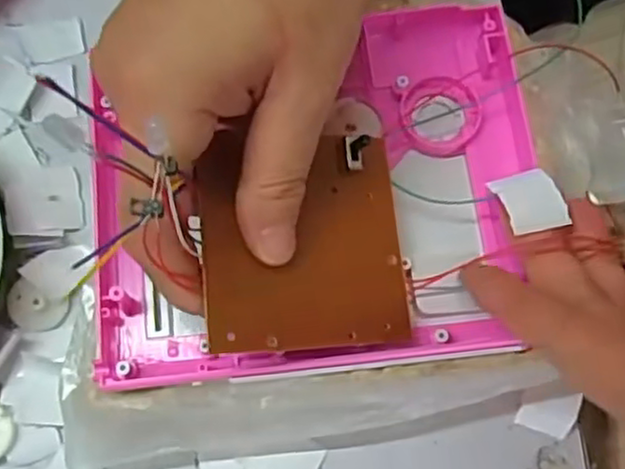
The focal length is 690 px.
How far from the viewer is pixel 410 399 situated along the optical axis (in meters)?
0.242

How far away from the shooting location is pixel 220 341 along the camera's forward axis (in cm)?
21.4

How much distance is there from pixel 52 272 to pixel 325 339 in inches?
4.76

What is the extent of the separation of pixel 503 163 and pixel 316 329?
0.335 feet

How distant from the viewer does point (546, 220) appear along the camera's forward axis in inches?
9.33

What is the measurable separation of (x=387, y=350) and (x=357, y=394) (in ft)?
0.065

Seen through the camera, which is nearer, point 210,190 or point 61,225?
point 210,190

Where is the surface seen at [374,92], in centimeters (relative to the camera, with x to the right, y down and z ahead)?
(2.5, -5.7, 27.8)

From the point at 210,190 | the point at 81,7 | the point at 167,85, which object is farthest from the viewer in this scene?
the point at 81,7

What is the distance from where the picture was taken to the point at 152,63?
0.593 feet

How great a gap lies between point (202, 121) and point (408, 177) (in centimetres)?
10.7

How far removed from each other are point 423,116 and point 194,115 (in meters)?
0.118

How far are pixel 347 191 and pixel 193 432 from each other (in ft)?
0.328

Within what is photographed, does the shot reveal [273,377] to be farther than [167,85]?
Yes

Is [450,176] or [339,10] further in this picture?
[450,176]

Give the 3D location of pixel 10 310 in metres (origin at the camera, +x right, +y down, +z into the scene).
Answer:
(-0.122, 0.031, 0.277)

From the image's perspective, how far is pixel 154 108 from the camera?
0.592 ft

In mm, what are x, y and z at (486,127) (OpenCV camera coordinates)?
(68, -42, 274)

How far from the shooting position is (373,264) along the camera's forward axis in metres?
0.242

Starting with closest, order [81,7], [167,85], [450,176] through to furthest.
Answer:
[167,85] → [450,176] → [81,7]

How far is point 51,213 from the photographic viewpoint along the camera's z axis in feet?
0.939

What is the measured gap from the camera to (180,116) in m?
0.184

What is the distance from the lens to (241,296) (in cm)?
22.1
